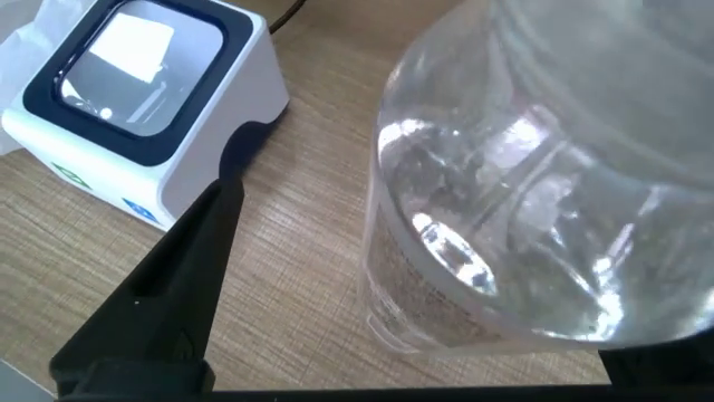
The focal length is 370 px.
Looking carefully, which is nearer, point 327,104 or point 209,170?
point 209,170

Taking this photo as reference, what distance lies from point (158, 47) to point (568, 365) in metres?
0.26

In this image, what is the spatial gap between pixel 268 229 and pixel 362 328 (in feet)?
0.26

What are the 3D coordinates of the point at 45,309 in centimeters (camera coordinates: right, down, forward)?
(-16.3, 5.8, 19.1)

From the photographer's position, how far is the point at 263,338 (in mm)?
189

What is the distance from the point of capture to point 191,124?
6.29 inches

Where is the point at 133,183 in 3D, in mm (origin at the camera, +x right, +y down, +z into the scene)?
(-94, -7, 155)

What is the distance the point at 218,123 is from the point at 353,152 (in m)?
0.09

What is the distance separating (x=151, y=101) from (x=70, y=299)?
11.8 cm

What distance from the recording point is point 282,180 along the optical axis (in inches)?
8.92

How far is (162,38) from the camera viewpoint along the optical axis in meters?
0.18

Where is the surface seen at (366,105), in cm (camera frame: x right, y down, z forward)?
(0.9, -6.5, 24.8)

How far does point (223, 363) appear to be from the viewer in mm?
185

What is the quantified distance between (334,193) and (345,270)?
0.05 meters

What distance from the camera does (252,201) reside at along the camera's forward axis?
220 mm

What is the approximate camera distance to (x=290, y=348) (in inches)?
7.40

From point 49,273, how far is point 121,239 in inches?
1.56

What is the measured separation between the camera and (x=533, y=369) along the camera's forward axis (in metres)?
0.18

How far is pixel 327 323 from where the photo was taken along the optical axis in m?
0.19

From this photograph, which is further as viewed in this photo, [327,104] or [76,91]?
[327,104]
